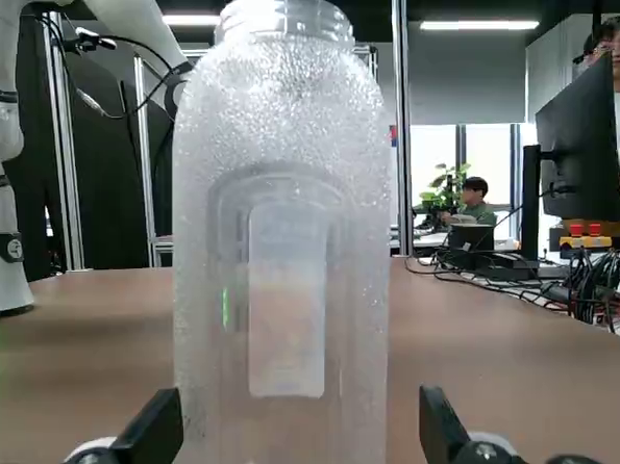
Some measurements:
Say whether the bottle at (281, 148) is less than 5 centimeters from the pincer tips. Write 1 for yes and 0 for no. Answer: 0
